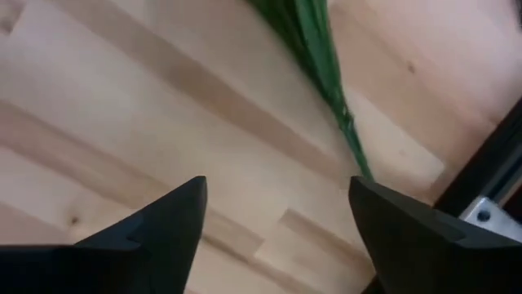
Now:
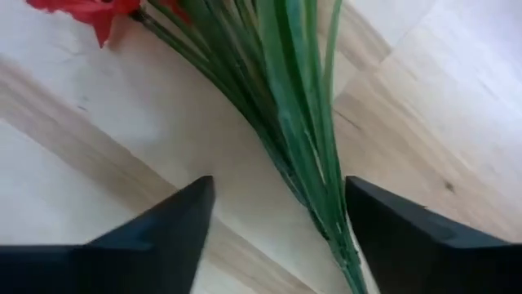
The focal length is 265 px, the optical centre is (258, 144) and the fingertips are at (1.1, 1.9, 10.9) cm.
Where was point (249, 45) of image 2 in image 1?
out of view
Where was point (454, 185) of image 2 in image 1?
[415, 67]
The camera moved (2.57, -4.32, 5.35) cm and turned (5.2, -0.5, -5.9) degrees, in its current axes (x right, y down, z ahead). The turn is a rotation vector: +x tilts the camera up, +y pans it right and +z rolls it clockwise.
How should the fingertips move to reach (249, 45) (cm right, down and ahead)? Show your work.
Same point in image 1: out of view, so can't triangulate
Depth ≈ 9.4 cm
Right of the camera = (x − centre x) × depth ÷ focal length = (249 − 258) × 9.4 ÷ 265 = -0.3 cm
Down from the camera = (y − centre y) × depth ÷ focal length = (45 − 144) × 9.4 ÷ 265 = -3.5 cm
Offset = (right, down, depth) − fingertips = (-0.3, -3.5, 9.4) − (1.1, 1.9, 10.9) = (-1.4, -5.4, -1.5) cm
Is that point where the fingertips would close? no
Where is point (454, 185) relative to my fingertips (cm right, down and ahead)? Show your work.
Same point in image 1: (415, 67)
Lens distortion: small
Corrected for the turn = (415, 67) rotated by (-5.2, 0.5, 5.9) degrees = (421, 108)
Disparity in y = 108 − 185 = -77 px
Pixels from centre = 108 − 144 = -36 px
Depth = (focal length × move down − pixels from centre × move ahead) ÷ disparity = (265 × (-4.32) − (-36) × 5.35) ÷ (-77) = (-1144.8 − (-192.6)) ÷ (-77) = -952.2 ÷ (-77) = 12.4 cm
Right of the camera = (x − centre x) × depth ÷ focal length = (454 − 258) × 12.4 ÷ 265 = 9.2 cm
Down from the camera = (y − centre y) × depth ÷ focal length = (185 − 144) × 12.4 ÷ 265 = 1.9 cm
Offset = (right, down, depth) − fingertips = (9.2, 1.9, 12.4) − (1.1, 1.9, 10.9) = (8.1, 0.0, 1.5) cm
Is that point where the fingertips would close? no
